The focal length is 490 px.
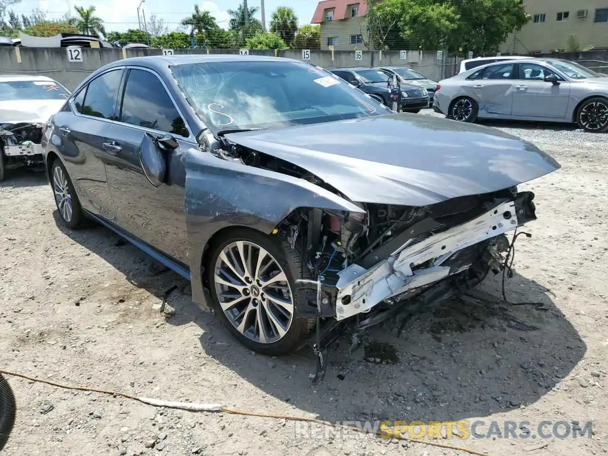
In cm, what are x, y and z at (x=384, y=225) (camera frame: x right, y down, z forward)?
(43, -1, 263)

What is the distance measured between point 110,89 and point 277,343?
2812mm

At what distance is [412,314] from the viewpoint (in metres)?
2.99

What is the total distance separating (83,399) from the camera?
2779 mm

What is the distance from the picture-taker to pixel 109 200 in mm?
4242

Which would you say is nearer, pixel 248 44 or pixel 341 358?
pixel 341 358

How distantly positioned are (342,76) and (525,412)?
48.1 feet

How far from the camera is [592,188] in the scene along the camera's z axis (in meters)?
6.17

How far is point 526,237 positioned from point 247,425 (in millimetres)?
3479

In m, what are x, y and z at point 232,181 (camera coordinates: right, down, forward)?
(-0.41, -0.27, 2.78)

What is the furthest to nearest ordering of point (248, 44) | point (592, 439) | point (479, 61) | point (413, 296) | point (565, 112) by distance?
point (248, 44)
point (479, 61)
point (565, 112)
point (413, 296)
point (592, 439)

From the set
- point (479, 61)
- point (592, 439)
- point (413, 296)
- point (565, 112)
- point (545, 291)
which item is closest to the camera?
point (592, 439)

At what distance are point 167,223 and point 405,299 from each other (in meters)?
1.74

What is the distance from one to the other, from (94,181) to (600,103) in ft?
32.8

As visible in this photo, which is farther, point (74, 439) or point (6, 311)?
point (6, 311)

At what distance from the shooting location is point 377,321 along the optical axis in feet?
8.97

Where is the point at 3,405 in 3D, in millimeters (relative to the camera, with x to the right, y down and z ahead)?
(-1681, 996, 2740)

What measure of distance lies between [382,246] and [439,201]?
39 cm

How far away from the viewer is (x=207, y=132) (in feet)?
10.3

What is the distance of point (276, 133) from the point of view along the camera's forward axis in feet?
10.2

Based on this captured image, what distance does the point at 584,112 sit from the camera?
10.3 meters

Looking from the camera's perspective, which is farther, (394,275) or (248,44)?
(248,44)

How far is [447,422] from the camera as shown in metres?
2.48
